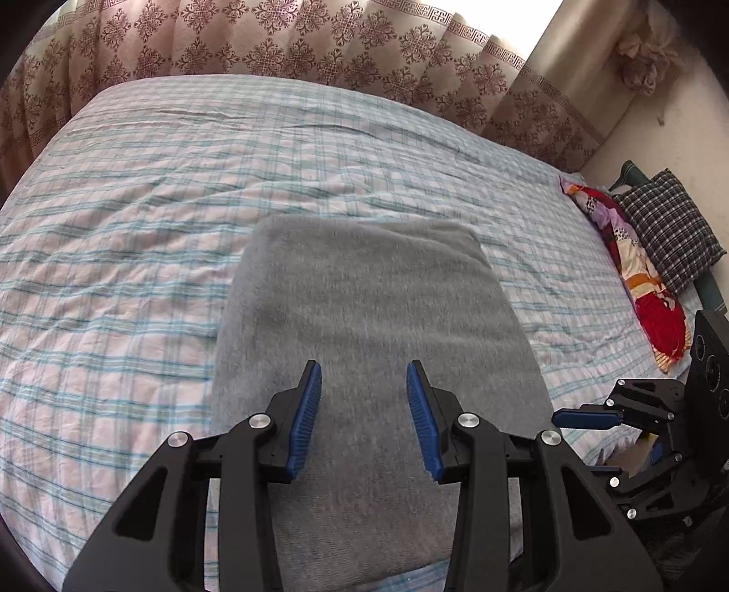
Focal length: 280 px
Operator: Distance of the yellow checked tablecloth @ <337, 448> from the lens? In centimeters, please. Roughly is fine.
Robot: I can't see the yellow checked tablecloth here.
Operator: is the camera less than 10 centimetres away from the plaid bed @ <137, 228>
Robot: nope
